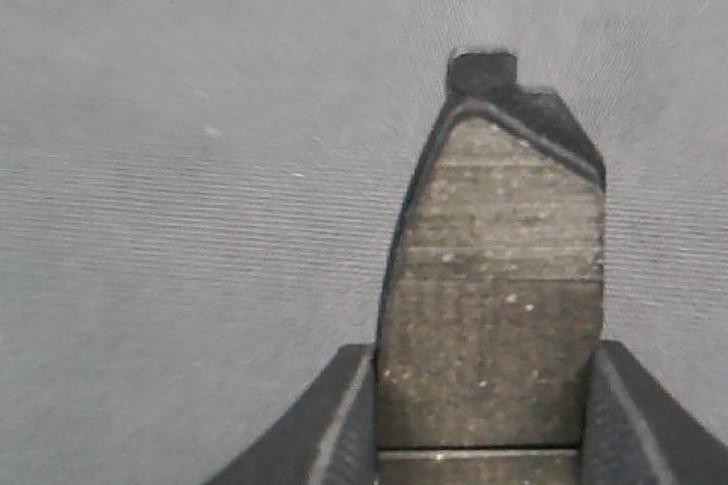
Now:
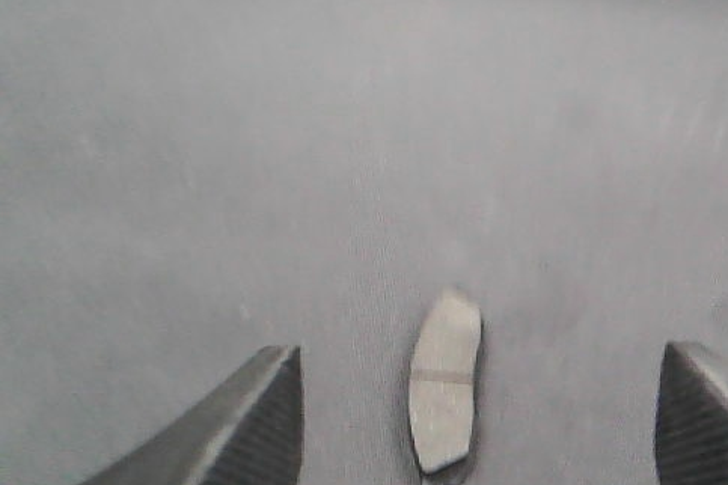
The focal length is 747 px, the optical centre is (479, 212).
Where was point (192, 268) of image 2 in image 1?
[134, 75]
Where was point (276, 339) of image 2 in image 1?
[260, 172]
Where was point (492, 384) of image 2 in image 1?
hidden
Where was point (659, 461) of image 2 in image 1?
on the gripper
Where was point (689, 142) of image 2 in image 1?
out of view
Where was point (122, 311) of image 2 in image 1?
[56, 144]
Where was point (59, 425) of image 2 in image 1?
[9, 305]
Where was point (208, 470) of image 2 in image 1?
on the gripper
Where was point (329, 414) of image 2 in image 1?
[343, 267]
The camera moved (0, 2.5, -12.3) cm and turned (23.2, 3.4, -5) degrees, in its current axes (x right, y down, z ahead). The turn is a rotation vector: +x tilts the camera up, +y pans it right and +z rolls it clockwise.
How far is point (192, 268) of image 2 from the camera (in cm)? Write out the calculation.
Same point in image 1: (134, 75)
Lens distortion: small
Without the rotation = (134, 75) rotated by (-23.2, -3.4, 5) degrees = (78, 349)
Shift in x = 78 − 192 = -114 px
Pixels from centre = 78 − 479 = -401 px
Depth = (focal length × move right − pixels from centre × move ahead) ÷ shift = (747 × 0 − (-401) × (-12.3)) ÷ (-114) = (0 − 4932.3) ÷ (-114) = -4932.3 ÷ (-114) = 43.3 cm
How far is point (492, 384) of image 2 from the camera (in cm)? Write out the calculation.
Same point in image 1: hidden, so can't triangulate
Depth by eye ≈ 39.3 cm
